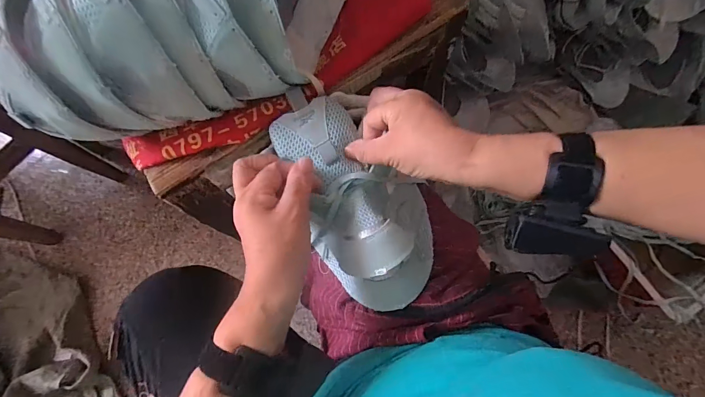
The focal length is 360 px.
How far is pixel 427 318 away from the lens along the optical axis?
34.1cm

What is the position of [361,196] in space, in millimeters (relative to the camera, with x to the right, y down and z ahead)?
(9, -2, 341)

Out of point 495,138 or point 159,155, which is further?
point 159,155

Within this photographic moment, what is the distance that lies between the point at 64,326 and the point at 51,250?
0.194m

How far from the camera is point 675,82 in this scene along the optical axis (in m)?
0.802

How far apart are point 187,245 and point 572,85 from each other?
38.38 inches

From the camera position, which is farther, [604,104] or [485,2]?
[604,104]

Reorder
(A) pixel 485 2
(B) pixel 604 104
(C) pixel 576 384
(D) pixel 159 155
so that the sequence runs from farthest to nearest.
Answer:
(B) pixel 604 104 > (A) pixel 485 2 > (D) pixel 159 155 > (C) pixel 576 384

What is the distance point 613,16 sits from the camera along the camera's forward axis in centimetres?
63.5

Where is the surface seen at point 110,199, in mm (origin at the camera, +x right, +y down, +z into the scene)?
(-587, 2, 869)

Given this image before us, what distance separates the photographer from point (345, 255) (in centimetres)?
34.9

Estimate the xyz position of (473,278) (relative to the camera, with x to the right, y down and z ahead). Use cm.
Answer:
(12.3, 8.1, 36.5)

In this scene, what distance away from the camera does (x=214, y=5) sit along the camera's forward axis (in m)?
0.274

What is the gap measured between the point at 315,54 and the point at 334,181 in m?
0.169

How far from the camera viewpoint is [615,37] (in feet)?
2.485

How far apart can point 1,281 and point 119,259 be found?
11.43 inches

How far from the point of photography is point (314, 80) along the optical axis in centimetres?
38.8

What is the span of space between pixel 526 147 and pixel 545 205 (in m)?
0.047

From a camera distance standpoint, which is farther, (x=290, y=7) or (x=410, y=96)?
(x=290, y=7)

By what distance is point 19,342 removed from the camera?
0.729 m

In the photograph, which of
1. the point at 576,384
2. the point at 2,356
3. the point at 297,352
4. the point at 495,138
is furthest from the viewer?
the point at 2,356

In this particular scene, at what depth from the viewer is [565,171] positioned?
0.260 metres

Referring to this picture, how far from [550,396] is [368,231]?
0.178 metres
